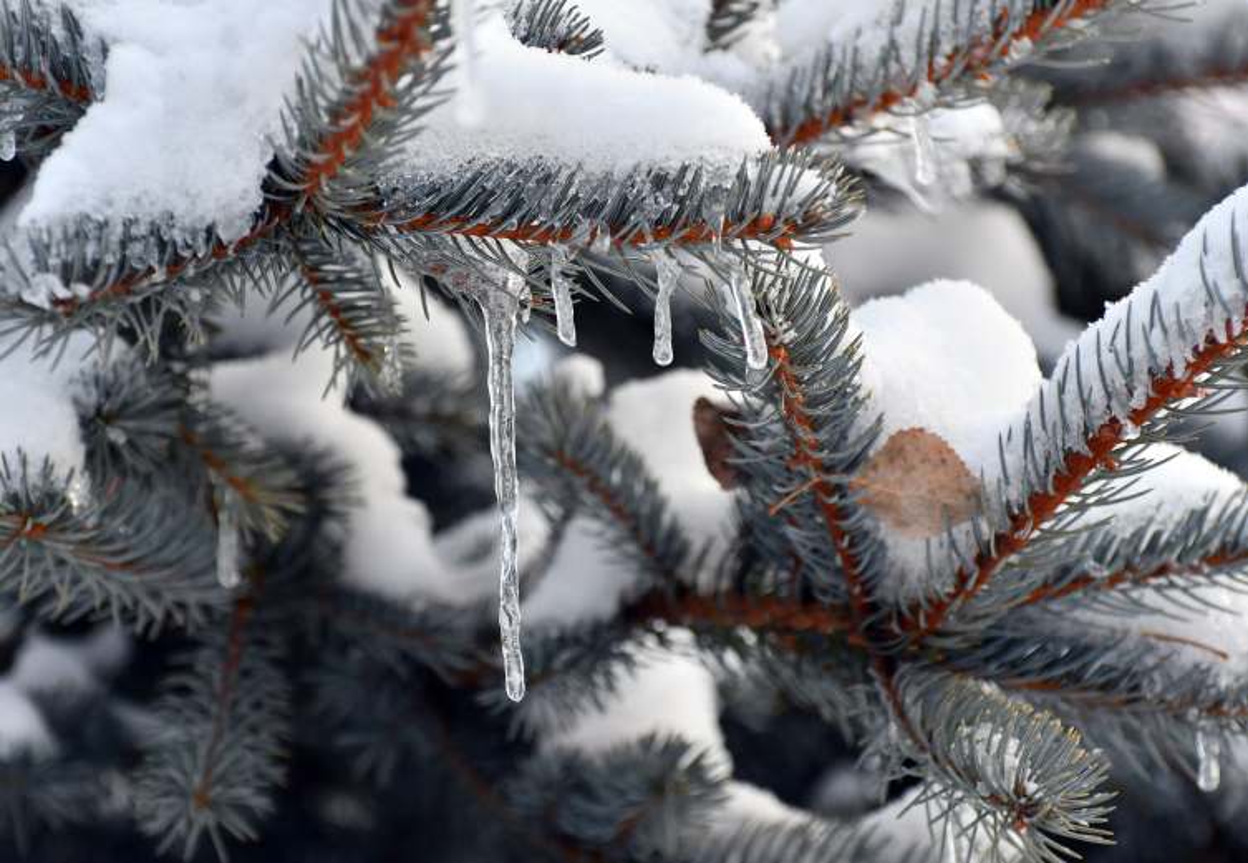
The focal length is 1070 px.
The reddish branch near <1063, 487> has a depth from the camera of 38 centimeters.
The width of the evergreen branch near <998, 764> is 4 centimeters.
The snow mound on branch near <577, 116> lies at a distance from the reddish branch near <1063, 487> of about 21 centimeters.
